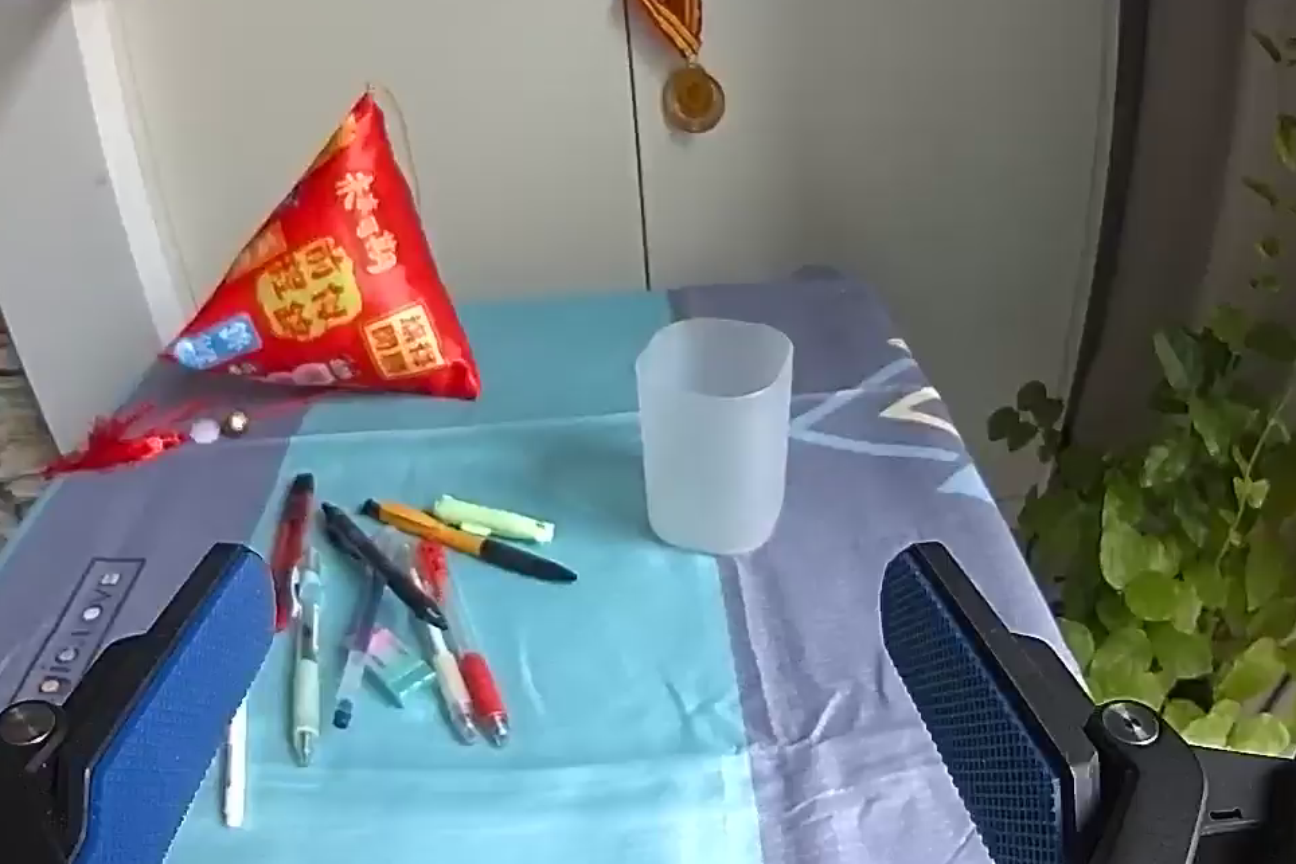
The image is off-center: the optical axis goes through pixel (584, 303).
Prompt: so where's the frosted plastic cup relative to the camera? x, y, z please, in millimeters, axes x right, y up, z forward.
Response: (57, -24, 404)

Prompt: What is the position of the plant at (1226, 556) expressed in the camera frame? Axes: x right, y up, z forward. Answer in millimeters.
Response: (480, -176, 459)

